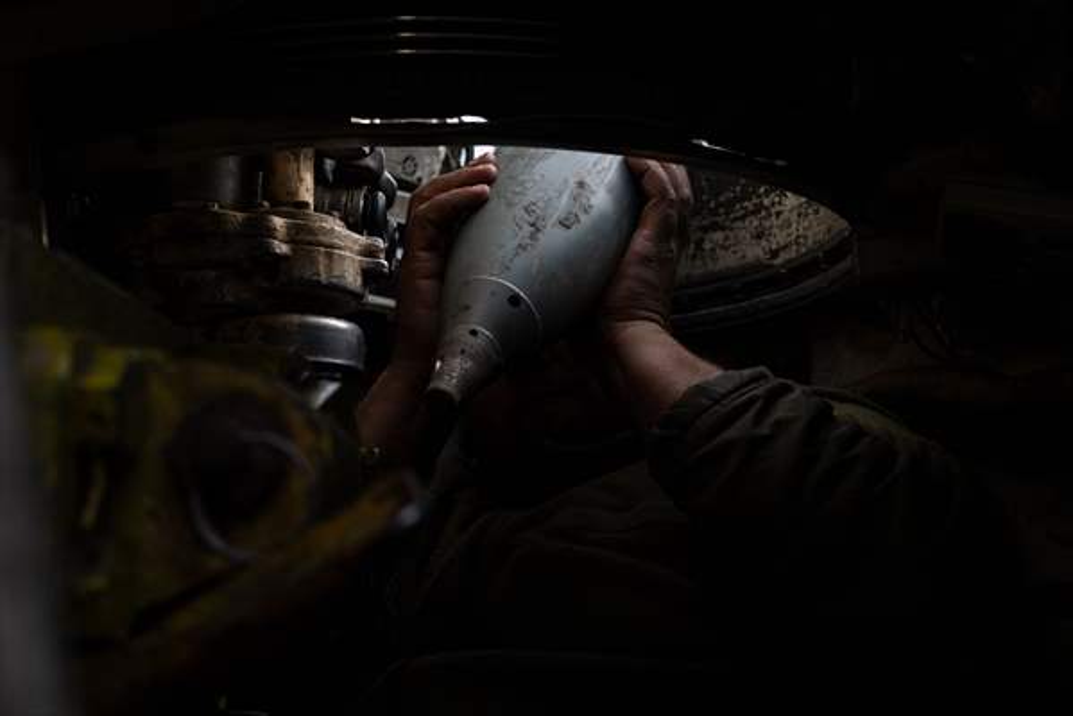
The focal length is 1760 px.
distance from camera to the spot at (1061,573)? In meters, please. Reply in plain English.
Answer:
Around 1.48 meters.
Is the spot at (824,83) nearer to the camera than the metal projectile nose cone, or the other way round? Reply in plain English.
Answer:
The spot at (824,83) sits closer.
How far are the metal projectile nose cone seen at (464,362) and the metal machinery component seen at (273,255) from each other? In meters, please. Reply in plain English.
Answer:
Just about 0.20 meters.
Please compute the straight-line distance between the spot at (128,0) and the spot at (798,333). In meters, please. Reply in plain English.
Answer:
That's roughly 1.17 meters.
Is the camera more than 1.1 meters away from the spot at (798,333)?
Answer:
yes
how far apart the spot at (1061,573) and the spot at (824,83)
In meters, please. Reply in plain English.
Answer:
My estimate is 0.50 meters.
